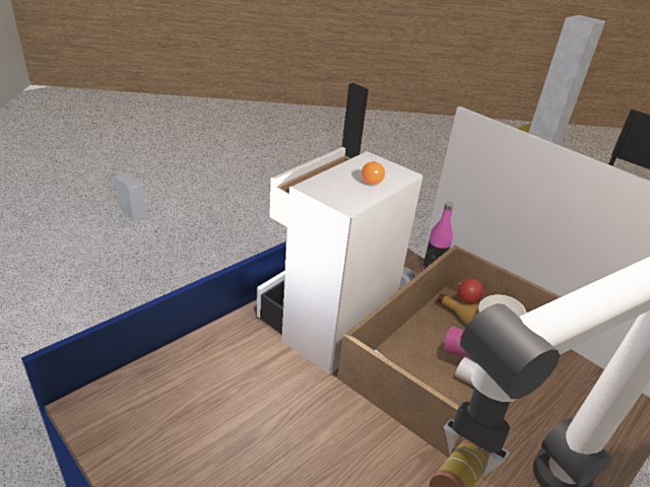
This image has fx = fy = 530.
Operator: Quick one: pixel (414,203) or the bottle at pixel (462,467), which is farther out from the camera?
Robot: Pixel (414,203).
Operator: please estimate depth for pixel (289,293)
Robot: 1.48 meters.
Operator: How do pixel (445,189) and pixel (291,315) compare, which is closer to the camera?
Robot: Pixel (291,315).
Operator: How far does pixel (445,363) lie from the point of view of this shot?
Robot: 1.58 meters.
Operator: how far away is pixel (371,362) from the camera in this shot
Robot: 1.37 meters.
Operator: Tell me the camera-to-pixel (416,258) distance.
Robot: 2.00 meters.
